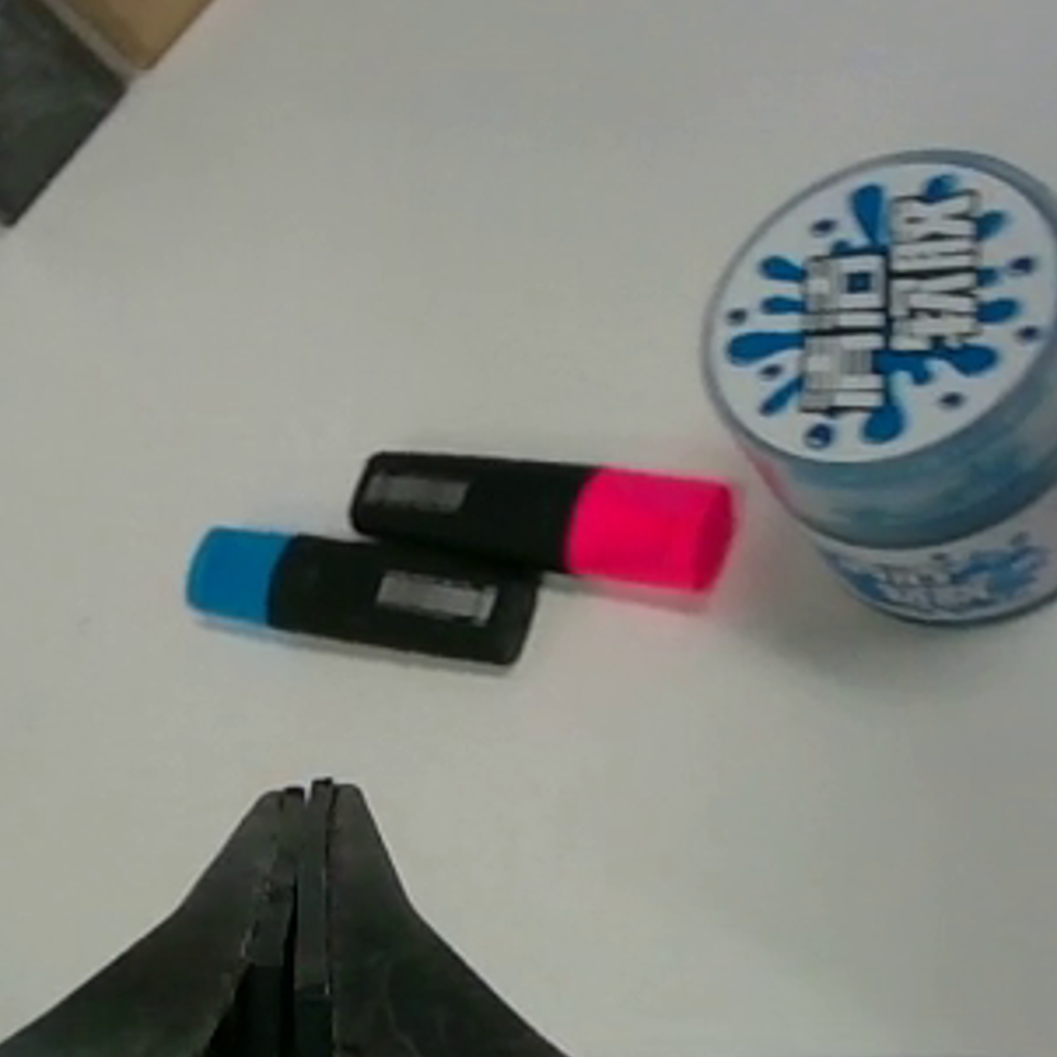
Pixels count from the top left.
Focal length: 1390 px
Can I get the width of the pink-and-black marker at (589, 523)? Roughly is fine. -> 3 cm or so.
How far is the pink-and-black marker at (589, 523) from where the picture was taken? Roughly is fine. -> Approximately 32 cm.
